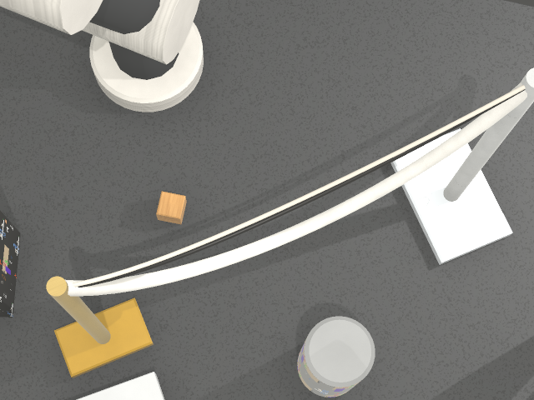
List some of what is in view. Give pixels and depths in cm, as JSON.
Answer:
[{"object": "cube", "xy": [171, 207], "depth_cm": 105.5}]

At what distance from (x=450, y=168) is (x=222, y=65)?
280mm

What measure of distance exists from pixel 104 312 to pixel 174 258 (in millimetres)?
232

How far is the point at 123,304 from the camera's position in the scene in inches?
40.83

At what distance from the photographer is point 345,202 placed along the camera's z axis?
92.4 centimetres

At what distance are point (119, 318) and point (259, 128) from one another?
0.853ft

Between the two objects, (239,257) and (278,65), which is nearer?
(239,257)

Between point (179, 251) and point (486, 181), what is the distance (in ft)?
1.363

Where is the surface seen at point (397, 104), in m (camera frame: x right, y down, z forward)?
(0.147, -0.108, 1.123)

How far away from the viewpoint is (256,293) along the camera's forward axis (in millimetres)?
1059

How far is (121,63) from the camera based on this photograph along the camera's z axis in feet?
3.496

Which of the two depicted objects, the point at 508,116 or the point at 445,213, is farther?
the point at 445,213

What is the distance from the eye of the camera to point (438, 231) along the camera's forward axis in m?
1.068

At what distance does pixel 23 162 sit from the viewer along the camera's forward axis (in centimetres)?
109.2

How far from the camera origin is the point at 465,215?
3.524 ft

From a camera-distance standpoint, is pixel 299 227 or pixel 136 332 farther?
pixel 136 332

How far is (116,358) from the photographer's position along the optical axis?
1.026m

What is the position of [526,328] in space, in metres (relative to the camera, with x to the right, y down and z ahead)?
(0.275, 0.137, 1.058)
